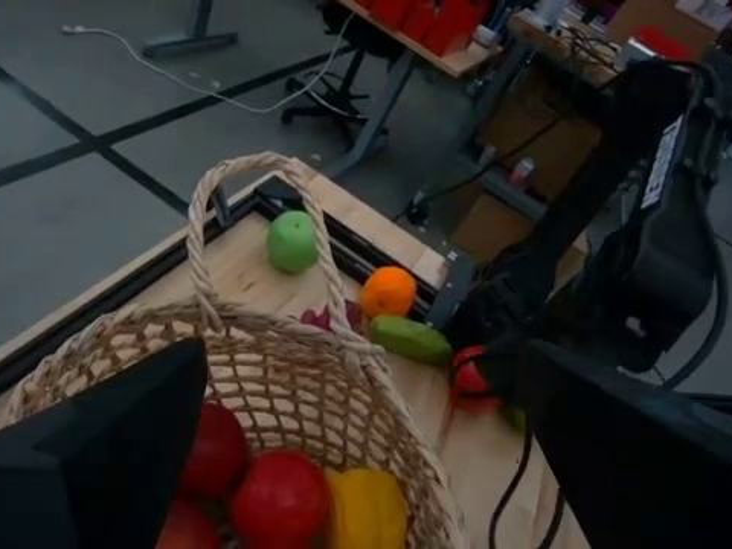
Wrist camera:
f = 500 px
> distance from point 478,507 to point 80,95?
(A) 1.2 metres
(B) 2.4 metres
(B) 2.4 metres
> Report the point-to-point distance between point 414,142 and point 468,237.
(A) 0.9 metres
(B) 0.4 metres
(A) 0.9 metres
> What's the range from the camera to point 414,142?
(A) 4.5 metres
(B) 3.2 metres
(B) 3.2 metres
